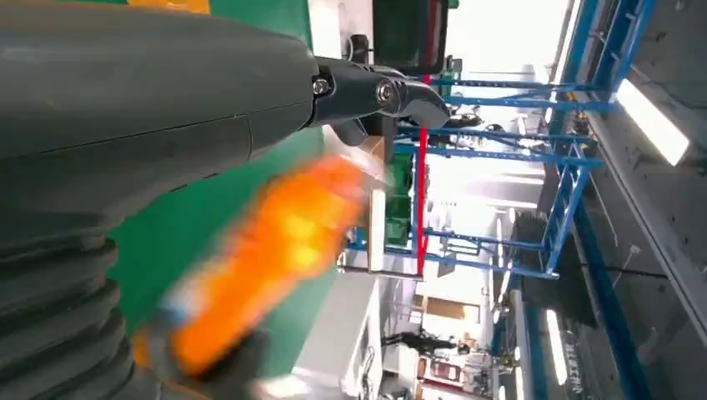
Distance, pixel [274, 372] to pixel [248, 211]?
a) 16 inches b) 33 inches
a
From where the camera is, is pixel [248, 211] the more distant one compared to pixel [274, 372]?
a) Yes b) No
b
